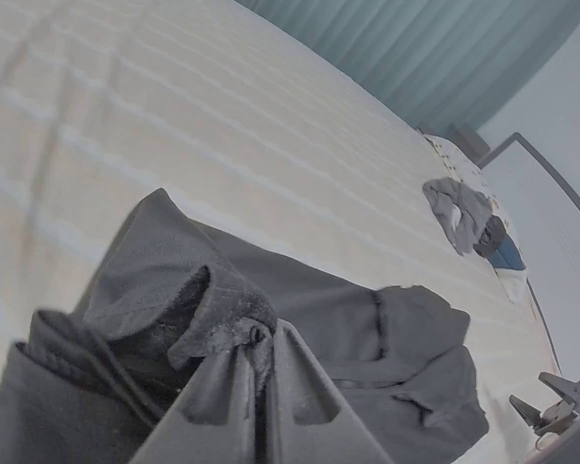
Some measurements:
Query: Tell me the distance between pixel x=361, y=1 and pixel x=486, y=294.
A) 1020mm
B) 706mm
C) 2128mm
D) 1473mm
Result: D)
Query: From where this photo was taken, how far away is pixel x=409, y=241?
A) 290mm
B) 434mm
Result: B)
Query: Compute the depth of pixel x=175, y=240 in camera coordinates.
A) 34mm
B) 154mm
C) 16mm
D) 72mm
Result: B)
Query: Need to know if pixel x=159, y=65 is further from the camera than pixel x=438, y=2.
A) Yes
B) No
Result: B)
